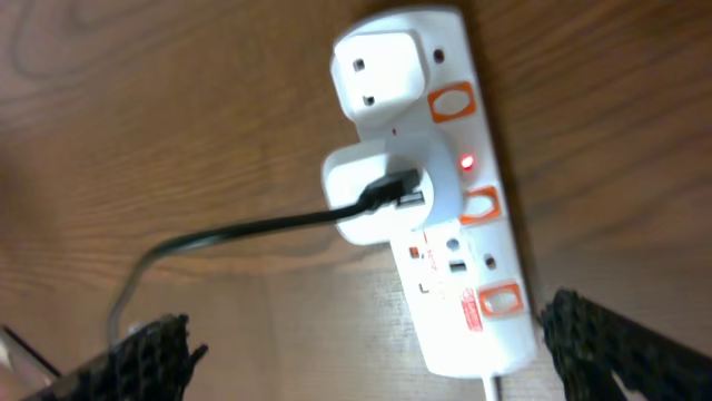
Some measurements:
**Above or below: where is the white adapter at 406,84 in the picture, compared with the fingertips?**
above

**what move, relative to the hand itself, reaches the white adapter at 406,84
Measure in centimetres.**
right by 2.6 cm / up by 4.9 cm / forward by 11.5 cm

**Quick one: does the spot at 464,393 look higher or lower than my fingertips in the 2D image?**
lower

